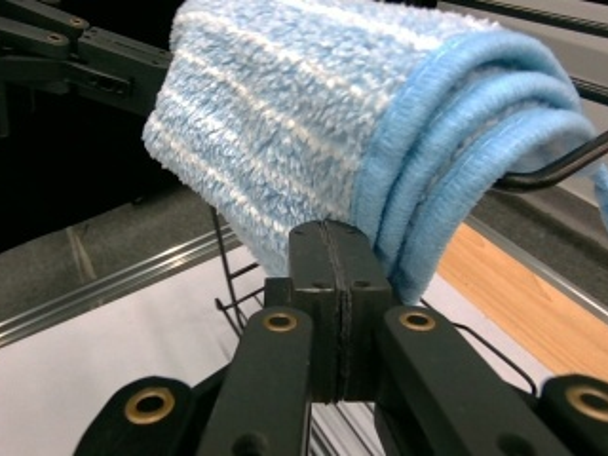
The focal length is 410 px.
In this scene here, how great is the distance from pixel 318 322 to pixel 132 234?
1441 millimetres

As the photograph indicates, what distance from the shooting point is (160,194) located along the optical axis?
151.6cm

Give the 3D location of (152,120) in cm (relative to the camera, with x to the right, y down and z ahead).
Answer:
(-5.9, -4.2, 15.8)

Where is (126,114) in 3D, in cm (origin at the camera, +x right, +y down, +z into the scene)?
(-52.9, -33.6, 120.2)

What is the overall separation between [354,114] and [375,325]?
2.25 inches

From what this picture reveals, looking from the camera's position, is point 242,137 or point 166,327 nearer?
point 242,137

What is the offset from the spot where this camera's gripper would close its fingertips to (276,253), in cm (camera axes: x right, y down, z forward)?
(-1.2, 0.1, 1.4)

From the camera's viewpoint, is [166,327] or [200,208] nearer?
[166,327]

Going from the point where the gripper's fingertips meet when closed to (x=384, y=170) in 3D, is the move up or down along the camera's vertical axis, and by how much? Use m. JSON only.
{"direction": "up", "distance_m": 0.019}

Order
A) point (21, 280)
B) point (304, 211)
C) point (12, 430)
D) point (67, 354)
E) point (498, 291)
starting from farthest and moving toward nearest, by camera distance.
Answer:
point (21, 280) > point (498, 291) > point (67, 354) > point (12, 430) > point (304, 211)

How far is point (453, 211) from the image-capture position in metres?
0.091

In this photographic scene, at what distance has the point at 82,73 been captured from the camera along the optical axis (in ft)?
0.503

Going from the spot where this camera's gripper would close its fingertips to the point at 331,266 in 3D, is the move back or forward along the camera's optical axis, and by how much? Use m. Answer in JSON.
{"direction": "back", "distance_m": 0.028}

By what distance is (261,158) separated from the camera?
0.411 feet

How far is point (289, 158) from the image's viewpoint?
0.116m

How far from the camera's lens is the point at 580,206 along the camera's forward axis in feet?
4.300

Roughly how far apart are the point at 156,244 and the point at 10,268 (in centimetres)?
46.9

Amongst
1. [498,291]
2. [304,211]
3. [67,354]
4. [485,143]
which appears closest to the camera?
[485,143]

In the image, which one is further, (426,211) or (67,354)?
(67,354)

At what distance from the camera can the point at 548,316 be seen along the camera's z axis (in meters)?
0.394

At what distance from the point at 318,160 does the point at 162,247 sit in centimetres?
132.8

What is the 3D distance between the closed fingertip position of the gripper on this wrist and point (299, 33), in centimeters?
6.9

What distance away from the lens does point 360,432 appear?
30.6 cm

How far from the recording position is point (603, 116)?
3.803 feet

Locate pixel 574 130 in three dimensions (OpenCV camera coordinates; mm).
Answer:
(58, -21, 90)

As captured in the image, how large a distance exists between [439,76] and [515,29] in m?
1.441

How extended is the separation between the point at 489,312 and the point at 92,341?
369 millimetres
